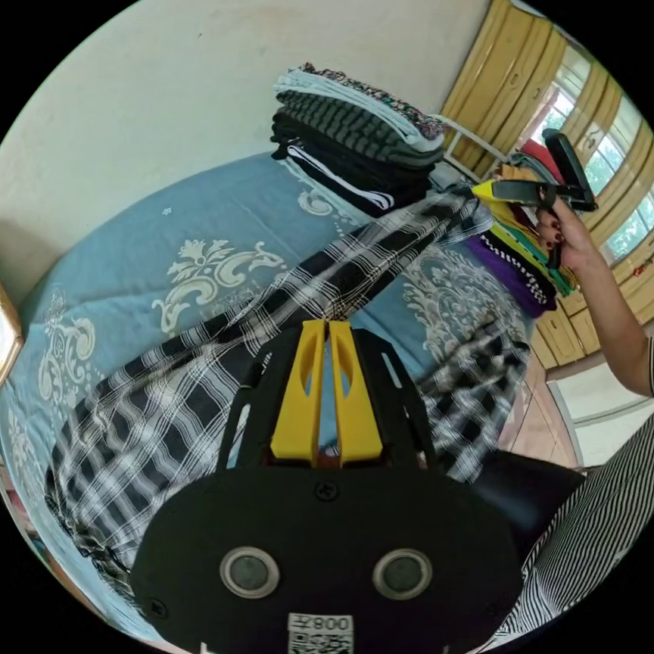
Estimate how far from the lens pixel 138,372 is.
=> Close to 33.1 cm.
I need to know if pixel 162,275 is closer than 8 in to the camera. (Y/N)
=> N
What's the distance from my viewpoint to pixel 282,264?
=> Pixel 282,264 sits about 50.6 cm away.
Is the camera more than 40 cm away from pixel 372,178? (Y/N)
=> Y
